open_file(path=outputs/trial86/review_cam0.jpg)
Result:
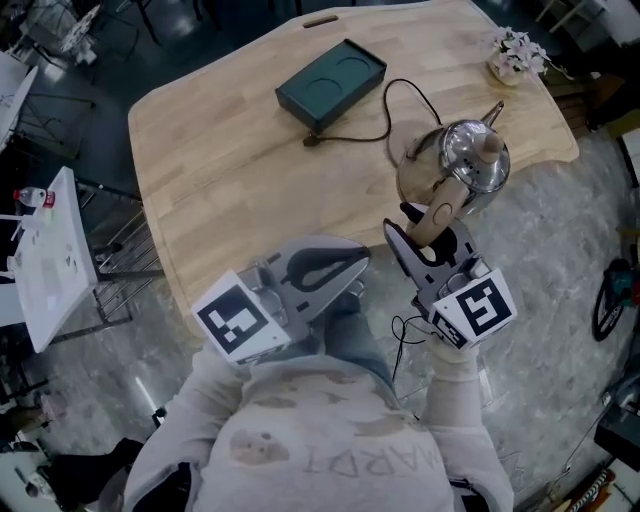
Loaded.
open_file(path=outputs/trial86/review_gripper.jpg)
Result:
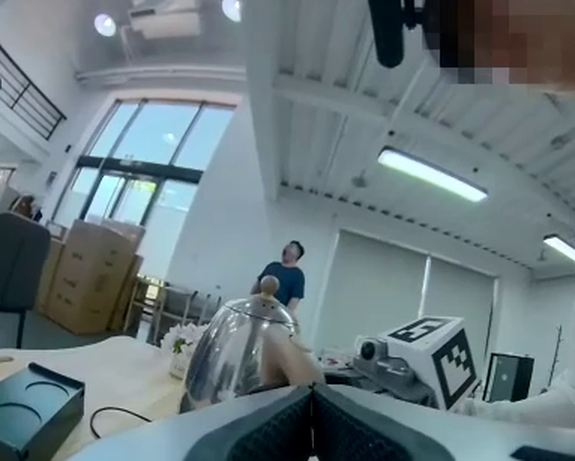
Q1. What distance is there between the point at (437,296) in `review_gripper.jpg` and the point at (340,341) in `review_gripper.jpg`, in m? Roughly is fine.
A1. 1.9

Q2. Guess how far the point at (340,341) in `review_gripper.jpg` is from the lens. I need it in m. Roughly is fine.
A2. 3.1

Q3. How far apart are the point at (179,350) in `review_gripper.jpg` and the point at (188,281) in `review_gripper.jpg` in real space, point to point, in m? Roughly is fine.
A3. 2.7

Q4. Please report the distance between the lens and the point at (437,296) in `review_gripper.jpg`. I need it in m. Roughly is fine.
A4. 3.4

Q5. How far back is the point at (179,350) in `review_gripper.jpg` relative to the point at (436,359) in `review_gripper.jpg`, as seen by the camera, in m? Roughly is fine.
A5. 0.5

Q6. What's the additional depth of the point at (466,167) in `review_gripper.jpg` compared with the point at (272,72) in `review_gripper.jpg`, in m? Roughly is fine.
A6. 0.4

